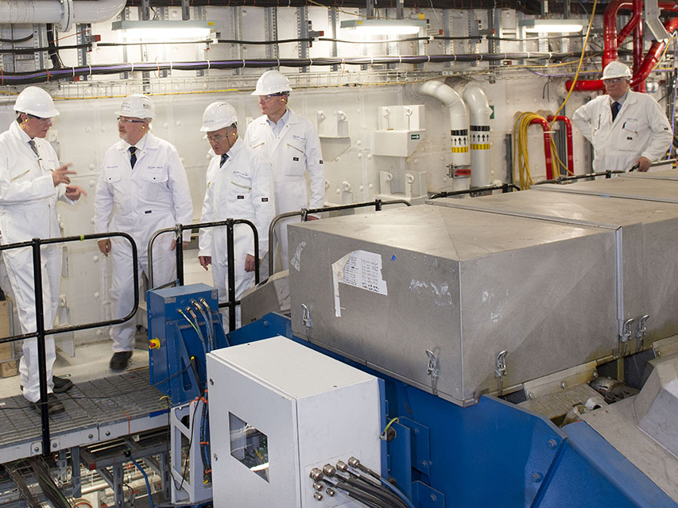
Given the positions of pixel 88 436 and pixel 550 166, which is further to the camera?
pixel 550 166

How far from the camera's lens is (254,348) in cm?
291

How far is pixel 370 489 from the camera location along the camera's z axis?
7.85 feet

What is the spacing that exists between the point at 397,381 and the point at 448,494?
0.41m

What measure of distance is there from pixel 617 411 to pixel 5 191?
3.45 m

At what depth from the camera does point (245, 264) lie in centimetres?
525

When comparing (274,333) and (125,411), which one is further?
(125,411)

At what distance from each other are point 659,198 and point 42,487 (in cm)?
328

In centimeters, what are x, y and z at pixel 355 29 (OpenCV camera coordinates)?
(14, -192, 688)

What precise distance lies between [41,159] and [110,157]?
907 millimetres

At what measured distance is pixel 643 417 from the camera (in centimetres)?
233

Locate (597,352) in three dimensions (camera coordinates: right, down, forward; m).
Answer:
(0.87, 0.33, 2.70)

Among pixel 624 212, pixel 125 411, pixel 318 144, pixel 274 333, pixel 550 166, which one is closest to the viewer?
pixel 624 212

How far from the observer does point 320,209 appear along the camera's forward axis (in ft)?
16.4

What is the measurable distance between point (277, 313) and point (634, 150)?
14.8 ft

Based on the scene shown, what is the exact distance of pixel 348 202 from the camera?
7867 mm

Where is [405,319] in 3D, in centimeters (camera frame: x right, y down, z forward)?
(21, 21, 257)

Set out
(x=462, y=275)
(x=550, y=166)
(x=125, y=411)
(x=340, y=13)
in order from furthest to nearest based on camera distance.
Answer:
(x=550, y=166)
(x=340, y=13)
(x=125, y=411)
(x=462, y=275)

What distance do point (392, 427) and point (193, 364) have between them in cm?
150

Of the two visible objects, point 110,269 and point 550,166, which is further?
point 550,166

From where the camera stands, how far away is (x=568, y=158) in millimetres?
9465

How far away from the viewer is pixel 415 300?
250 centimetres

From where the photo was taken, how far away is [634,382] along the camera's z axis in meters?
2.95
